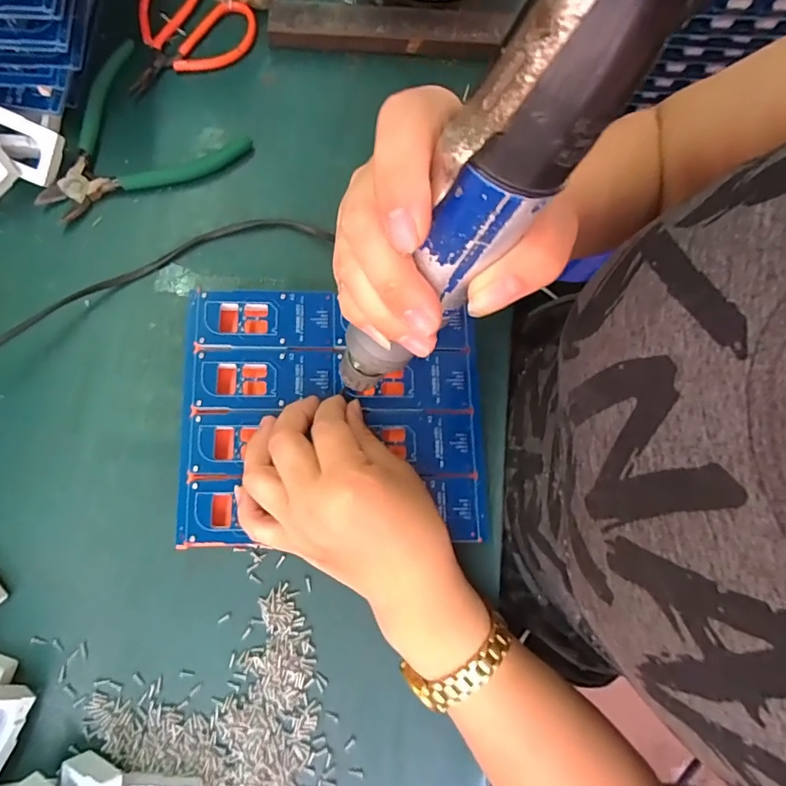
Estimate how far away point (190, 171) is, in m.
0.344
